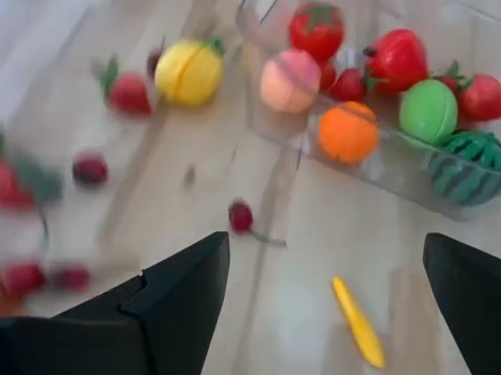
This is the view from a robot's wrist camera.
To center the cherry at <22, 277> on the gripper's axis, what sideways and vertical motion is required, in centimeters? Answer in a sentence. It's 18.0 centimeters left and 6.9 centimeters down.
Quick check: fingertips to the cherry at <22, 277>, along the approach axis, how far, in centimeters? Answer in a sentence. The cherry at <22, 277> is 8.2 centimeters ahead.
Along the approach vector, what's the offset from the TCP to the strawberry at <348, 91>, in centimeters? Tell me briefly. 23.2 centimeters more.
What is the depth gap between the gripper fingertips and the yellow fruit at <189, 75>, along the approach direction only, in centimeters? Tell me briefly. About 19.4 centimeters, forward only.
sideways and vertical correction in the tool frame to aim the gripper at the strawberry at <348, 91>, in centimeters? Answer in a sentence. Shift 3.6 centimeters right and 3.0 centimeters up.
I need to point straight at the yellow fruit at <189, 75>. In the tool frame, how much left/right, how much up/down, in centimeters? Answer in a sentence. Shift 9.8 centimeters left and 4.5 centimeters up.
